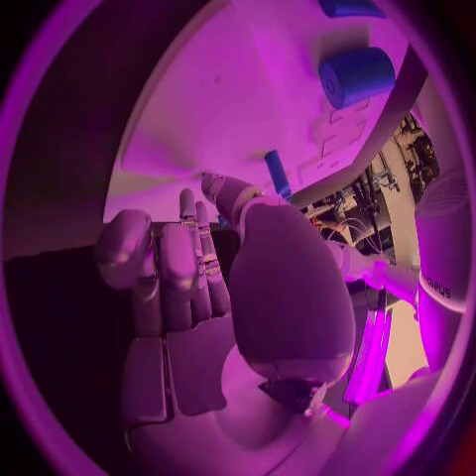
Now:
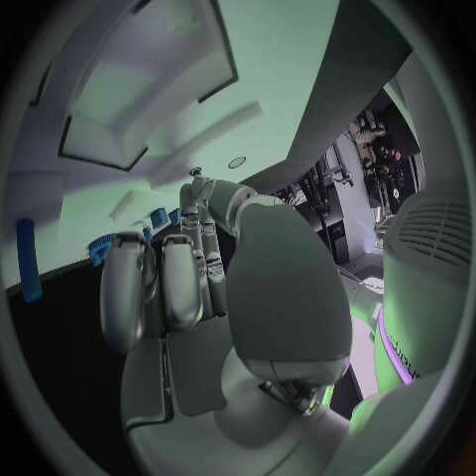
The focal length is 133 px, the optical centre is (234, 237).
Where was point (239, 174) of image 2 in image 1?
[328, 173]
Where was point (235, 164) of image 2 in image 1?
[332, 166]
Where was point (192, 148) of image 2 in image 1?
[327, 155]
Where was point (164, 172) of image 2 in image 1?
[311, 164]
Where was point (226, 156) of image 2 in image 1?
[333, 161]
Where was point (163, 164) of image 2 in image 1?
[313, 160]
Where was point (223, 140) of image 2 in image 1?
[337, 154]
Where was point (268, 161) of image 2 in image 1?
[343, 166]
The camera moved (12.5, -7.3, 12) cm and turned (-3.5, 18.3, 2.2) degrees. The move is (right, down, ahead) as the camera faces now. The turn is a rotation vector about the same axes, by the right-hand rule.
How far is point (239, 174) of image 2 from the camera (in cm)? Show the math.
Match in image 1: (328, 173)
Lens distortion: too large to triangulate
Depth ≈ 20.0 cm
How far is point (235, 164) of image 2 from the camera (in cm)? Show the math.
Match in image 1: (332, 166)
Lens distortion: too large to triangulate
Depth ≈ 15.4 cm
